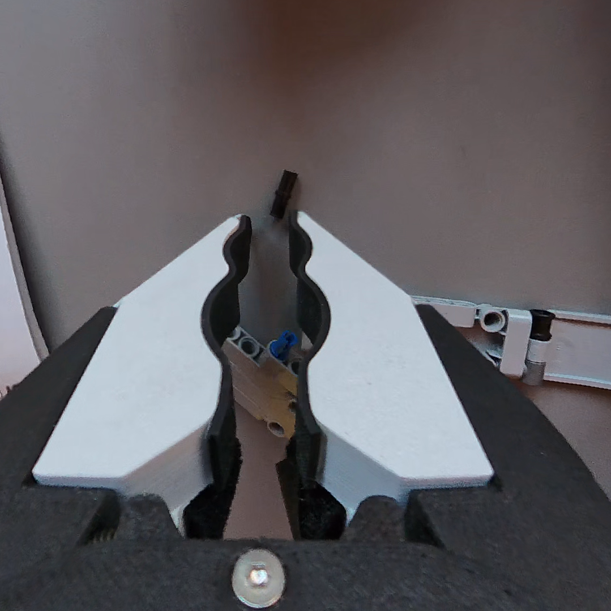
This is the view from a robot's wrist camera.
The surface at (86, 456) is at a depth of 67 mm.
Out of the surface at (263, 125) and the surface at (571, 455), the one further from the camera is the surface at (263, 125).
Comparing the surface at (300, 192) and the surface at (93, 328), the smaller distance from the camera belongs to the surface at (93, 328).
The camera is separated from the surface at (374, 18) by 135 mm.
The estimated depth of the surface at (268, 415) from the camera is 155 mm.
A string stretched from the surface at (268, 415) to the surface at (263, 125) would measure 96 mm.
